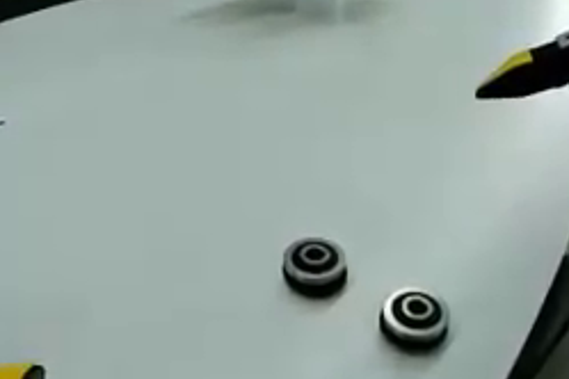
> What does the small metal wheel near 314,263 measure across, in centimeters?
About 4.1 cm across.
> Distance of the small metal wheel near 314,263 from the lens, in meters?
About 0.312 m from the camera.
